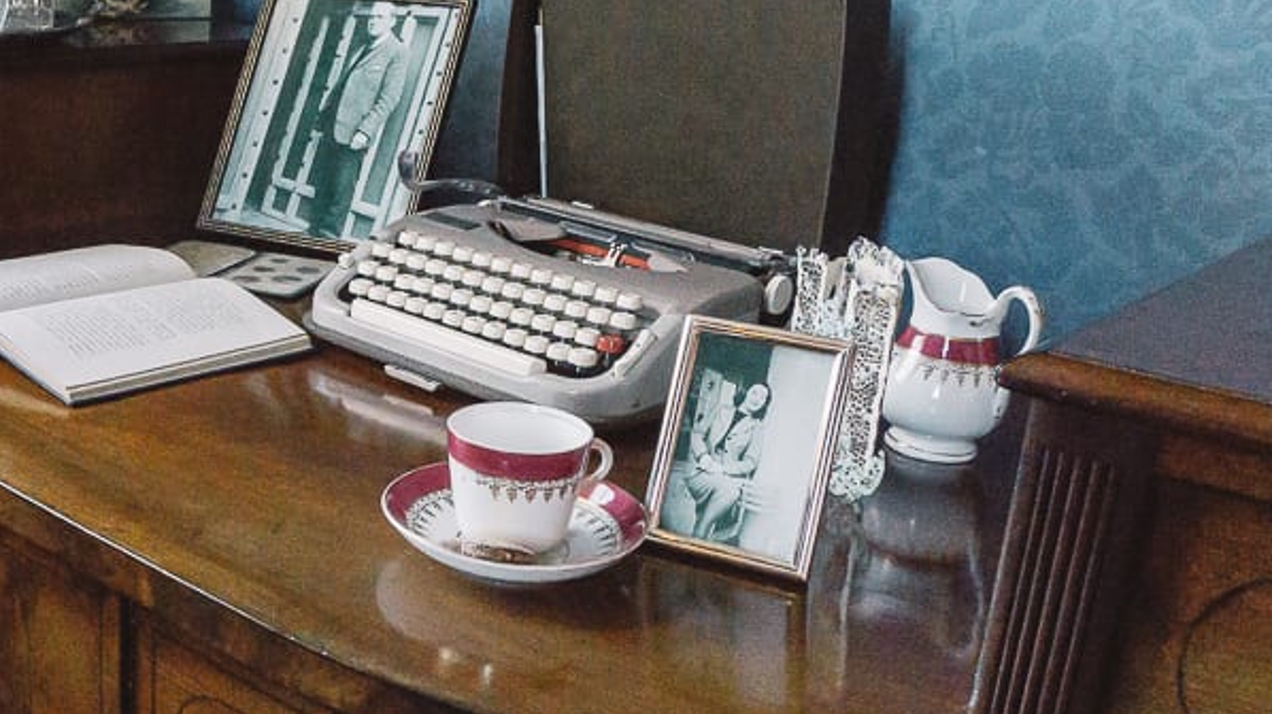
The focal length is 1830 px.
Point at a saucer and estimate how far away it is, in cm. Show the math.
Location: (562, 562)
Opposite edges: (383, 515), (639, 542)
Apparent span = √((639 - 383)² + (542 - 515)²) = 257 px
Real span ≈ 14.7 cm
Depth = focal length · real span / apparent span = 1830 · 14.7 / 257 = 104.7 cm
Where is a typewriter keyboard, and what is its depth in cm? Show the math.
Location: (492, 307)
Opposite edges: (341, 264), (634, 338)
Apparent span = √((634 - 341)² + (338 - 264)²) = 302 px
Real span ≈ 20.7 cm
Depth = focal length · real span / apparent span = 1830 · 20.7 / 302 = 125.4 cm
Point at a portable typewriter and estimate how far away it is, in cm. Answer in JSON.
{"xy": [639, 141], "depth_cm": 143.7}
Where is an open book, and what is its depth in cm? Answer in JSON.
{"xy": [98, 317], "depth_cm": 131.0}
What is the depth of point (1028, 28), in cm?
132.0
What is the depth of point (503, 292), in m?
1.254
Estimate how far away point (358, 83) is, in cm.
158.2
